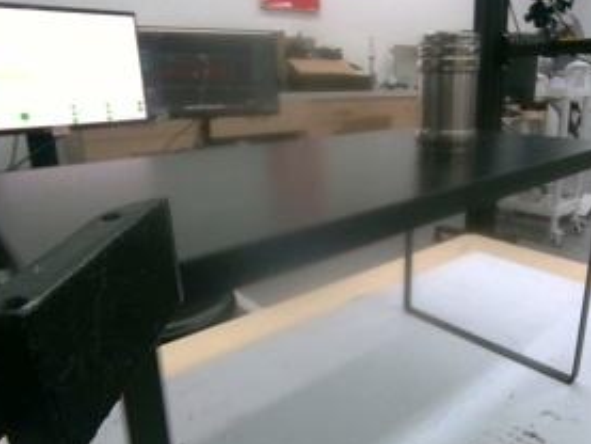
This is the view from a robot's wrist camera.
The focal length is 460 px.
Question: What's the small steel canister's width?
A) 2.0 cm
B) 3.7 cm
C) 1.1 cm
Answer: B)

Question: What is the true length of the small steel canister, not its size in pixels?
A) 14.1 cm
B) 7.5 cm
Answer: B)

